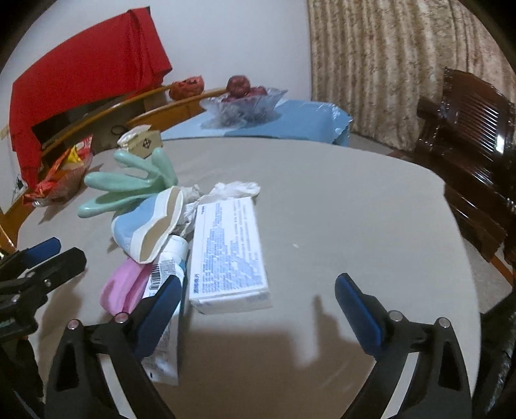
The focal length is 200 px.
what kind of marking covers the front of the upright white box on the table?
small printed pattern
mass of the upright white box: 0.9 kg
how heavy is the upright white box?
the upright white box is 0.9 kg.
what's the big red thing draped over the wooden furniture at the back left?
a piece of cloth
What's the actual width across the white carton located at column 227, row 255?
My estimate is 5.6 centimeters.
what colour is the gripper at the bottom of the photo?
the gripper is black.
